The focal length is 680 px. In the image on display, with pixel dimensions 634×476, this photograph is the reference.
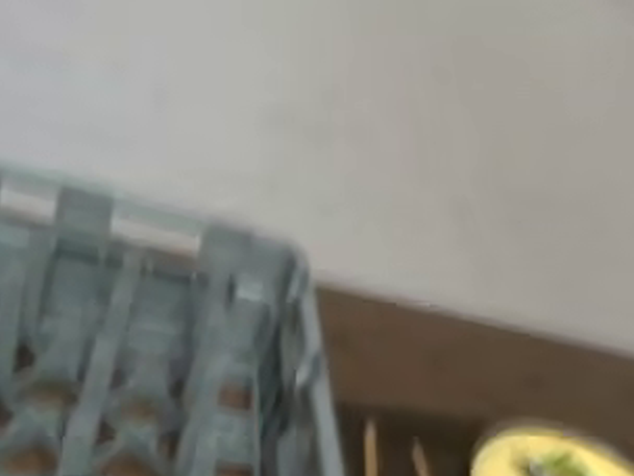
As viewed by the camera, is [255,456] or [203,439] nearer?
[203,439]

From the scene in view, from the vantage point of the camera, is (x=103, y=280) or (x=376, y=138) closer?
(x=103, y=280)

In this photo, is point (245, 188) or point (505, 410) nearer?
point (505, 410)

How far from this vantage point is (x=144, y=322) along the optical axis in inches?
19.39

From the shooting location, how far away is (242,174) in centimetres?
62.1

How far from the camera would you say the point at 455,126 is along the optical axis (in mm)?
624

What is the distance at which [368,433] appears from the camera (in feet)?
1.55

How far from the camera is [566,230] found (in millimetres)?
682

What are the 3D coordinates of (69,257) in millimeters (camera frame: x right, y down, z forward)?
(-163, 14, 476)

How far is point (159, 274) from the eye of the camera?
1.599 feet

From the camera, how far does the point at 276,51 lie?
1.910 feet

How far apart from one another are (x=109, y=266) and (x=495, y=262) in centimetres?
38.5

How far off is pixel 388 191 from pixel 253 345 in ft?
0.76

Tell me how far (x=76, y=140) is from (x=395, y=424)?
35.1 centimetres

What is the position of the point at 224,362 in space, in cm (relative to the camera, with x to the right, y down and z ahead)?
(-6.1, 8.4, 46.2)

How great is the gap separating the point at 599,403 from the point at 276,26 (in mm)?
457

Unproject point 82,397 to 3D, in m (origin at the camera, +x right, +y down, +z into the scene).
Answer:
(-0.135, 0.093, 0.407)

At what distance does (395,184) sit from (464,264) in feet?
0.38

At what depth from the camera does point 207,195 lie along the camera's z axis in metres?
0.63

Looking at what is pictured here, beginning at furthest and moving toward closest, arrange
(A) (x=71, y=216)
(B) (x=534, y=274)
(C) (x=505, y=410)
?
(B) (x=534, y=274)
(C) (x=505, y=410)
(A) (x=71, y=216)

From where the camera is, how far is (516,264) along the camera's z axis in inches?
27.21

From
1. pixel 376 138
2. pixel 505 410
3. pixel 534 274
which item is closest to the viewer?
pixel 505 410

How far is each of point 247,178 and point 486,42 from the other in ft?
0.80
